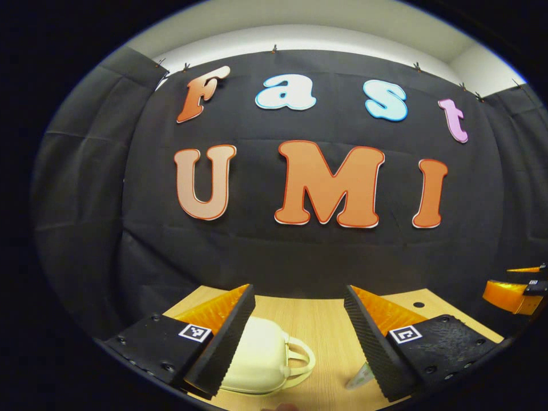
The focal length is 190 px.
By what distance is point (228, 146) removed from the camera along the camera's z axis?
0.685 meters

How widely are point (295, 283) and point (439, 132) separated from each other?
1.044 metres

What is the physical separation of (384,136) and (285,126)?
386mm

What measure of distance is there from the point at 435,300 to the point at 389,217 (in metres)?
0.583

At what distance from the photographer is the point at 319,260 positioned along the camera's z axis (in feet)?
2.370

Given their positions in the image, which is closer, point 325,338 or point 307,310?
point 325,338

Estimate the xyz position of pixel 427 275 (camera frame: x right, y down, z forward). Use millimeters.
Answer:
(768, 412, 618)

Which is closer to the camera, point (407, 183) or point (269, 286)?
point (407, 183)

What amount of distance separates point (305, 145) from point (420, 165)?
0.485m

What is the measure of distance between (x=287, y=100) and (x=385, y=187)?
1.787ft

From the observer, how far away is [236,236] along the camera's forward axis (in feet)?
2.512

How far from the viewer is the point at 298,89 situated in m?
0.597

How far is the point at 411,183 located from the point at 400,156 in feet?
0.436

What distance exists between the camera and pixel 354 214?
2.098 ft

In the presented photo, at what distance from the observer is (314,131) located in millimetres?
616

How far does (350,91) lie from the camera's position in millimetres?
551

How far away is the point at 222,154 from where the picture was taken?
2.284 ft

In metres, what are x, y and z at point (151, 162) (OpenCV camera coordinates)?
(-0.650, -0.249, 0.775)

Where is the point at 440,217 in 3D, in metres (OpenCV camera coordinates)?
(0.734, 0.059, 0.558)

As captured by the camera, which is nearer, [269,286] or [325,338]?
[325,338]

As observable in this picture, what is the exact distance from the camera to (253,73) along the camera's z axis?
24.35 inches
